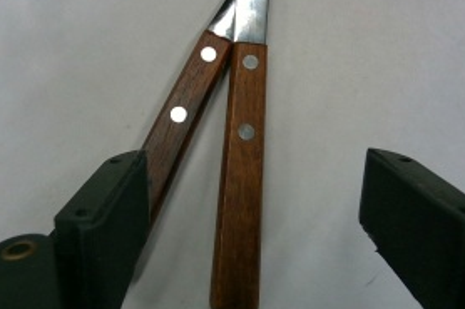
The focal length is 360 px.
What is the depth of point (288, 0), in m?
0.16
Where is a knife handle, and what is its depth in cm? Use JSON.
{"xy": [238, 231], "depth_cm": 12.4}
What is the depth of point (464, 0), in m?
0.17
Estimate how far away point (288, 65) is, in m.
0.15
